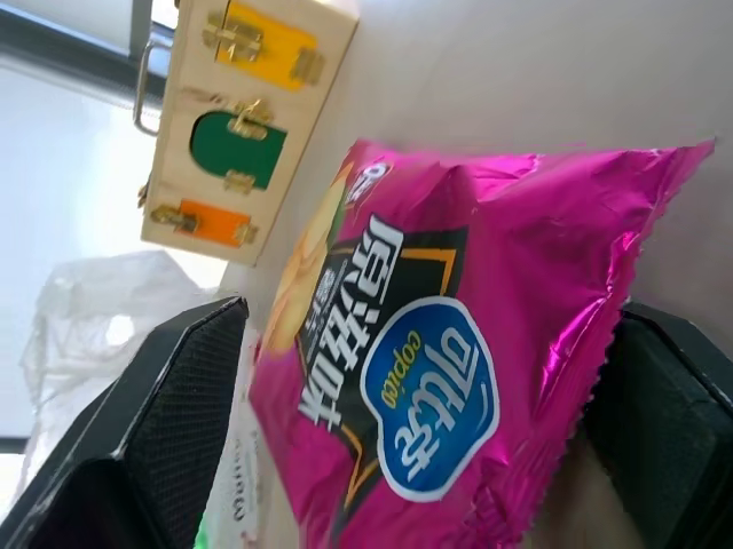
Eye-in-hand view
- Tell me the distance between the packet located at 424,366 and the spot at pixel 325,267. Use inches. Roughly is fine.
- Approximately 3 inches.
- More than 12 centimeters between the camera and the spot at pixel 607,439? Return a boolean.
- False
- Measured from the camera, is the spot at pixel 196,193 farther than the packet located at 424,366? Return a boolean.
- True
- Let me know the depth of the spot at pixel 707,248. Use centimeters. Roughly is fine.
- Approximately 8 centimeters.
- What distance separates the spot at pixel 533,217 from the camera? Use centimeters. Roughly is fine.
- Approximately 8 centimeters.
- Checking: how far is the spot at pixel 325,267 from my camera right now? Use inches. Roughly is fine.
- Approximately 6 inches.
